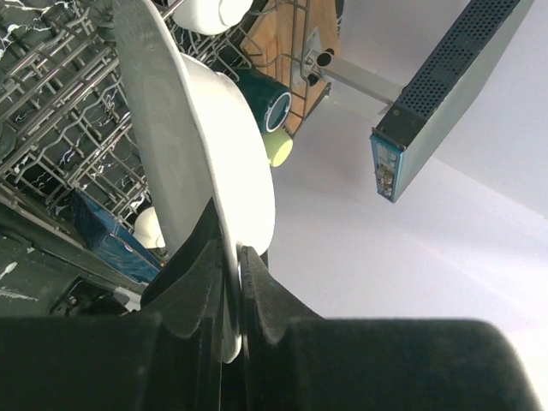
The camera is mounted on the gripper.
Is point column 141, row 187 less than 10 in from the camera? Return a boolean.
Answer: False
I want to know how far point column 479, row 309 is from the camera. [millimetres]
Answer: 884 mm.
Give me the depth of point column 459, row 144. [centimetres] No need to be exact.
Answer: About 95 cm from the camera.
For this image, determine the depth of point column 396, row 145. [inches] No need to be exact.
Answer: It's 17 in away.
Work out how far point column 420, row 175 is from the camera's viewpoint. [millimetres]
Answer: It's 1014 mm away.
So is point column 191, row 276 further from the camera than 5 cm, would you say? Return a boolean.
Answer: True
